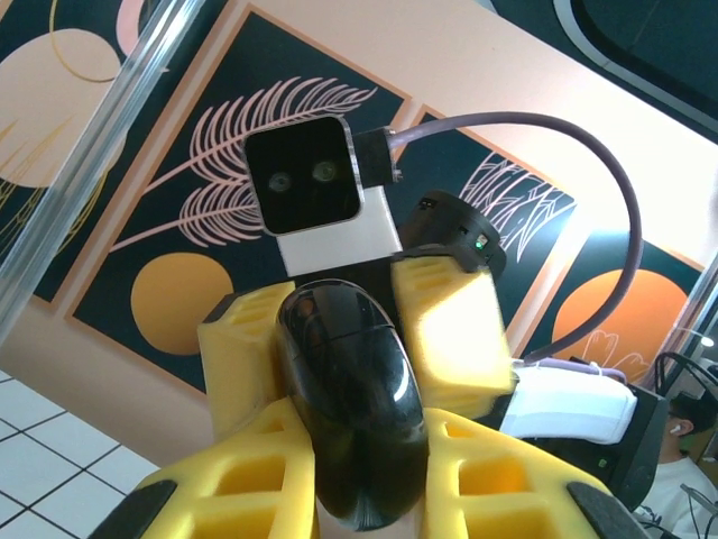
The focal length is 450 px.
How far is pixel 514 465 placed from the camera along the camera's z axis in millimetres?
68

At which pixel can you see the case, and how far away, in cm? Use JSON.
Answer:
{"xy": [350, 383], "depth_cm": 7.5}

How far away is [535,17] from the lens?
2104 millimetres

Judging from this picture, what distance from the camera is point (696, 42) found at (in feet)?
6.824

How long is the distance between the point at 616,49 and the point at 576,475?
102.17 inches

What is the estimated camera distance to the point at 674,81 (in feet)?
6.849

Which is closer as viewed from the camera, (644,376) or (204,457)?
(204,457)

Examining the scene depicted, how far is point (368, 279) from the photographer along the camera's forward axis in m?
0.179

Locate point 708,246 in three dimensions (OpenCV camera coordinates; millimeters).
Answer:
(607, -44, 758)

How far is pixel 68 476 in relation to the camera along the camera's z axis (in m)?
0.571

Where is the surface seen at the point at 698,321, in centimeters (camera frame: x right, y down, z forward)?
(59.4, 8.6, 76.4)

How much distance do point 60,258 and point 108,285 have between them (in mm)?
95

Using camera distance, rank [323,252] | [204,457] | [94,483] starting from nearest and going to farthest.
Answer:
[204,457]
[323,252]
[94,483]

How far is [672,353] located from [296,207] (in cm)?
80.2

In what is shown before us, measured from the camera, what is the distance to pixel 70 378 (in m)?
0.754

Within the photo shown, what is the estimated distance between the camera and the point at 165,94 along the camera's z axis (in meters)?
0.758

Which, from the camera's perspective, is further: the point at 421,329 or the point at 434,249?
the point at 434,249

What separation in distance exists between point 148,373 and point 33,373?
19.6 centimetres
